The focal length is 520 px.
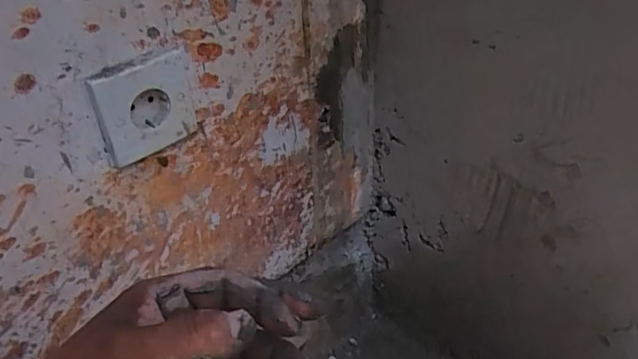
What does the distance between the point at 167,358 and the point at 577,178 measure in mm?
488

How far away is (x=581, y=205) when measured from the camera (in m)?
0.579

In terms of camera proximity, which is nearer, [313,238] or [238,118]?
[238,118]

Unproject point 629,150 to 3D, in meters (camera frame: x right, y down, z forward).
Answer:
(0.311, -0.029, 0.522)

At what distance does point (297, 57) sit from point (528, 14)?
9.59 inches

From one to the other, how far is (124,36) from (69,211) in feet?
0.529

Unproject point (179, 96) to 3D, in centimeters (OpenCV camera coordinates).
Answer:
(-12.9, -7.6, 48.1)

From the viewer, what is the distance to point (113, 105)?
44.4cm

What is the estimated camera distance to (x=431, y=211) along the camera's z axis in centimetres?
74.3

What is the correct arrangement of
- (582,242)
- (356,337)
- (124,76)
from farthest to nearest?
(356,337) → (582,242) → (124,76)

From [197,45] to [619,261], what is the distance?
20.00 inches

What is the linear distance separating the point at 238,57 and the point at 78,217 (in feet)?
0.706

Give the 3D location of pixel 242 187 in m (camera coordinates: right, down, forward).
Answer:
(-0.089, 0.009, 0.600)

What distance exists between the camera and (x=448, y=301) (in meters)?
0.837

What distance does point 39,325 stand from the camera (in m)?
0.484

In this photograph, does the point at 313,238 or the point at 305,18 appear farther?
the point at 313,238

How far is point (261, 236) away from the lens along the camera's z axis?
0.663 meters

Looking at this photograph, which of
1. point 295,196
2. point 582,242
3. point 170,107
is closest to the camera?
point 170,107

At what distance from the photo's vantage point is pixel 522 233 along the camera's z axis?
0.653m

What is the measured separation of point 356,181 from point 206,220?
0.826 ft

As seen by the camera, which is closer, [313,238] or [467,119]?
[467,119]

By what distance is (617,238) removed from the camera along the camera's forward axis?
0.572 m

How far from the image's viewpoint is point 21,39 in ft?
1.248
